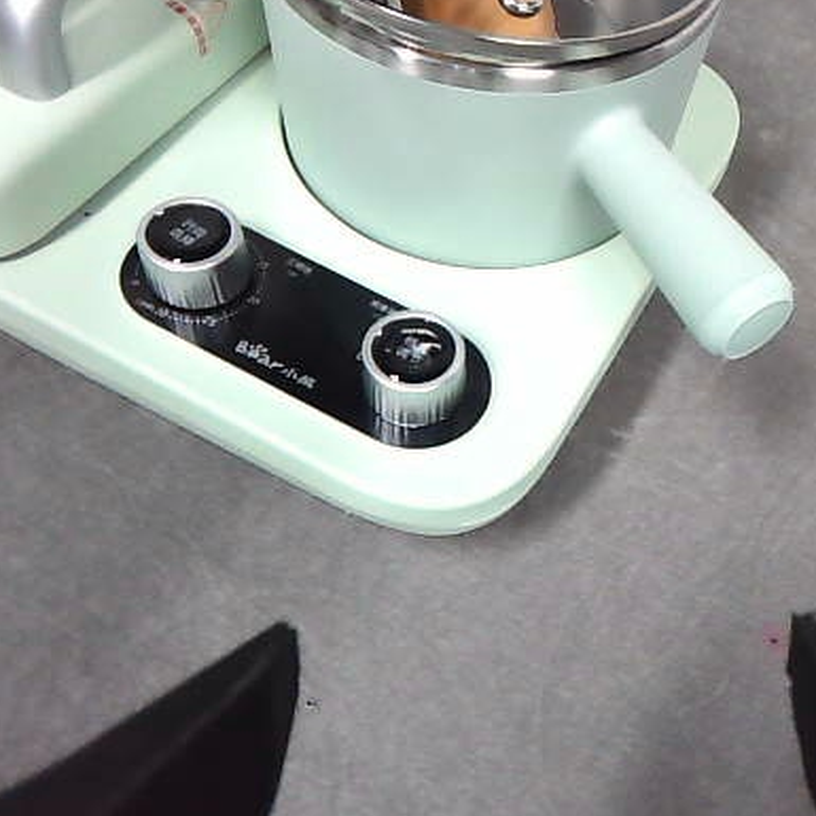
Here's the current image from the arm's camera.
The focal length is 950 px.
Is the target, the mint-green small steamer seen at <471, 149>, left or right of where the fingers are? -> Left.
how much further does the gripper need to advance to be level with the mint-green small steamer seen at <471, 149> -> 20.6 centimeters.
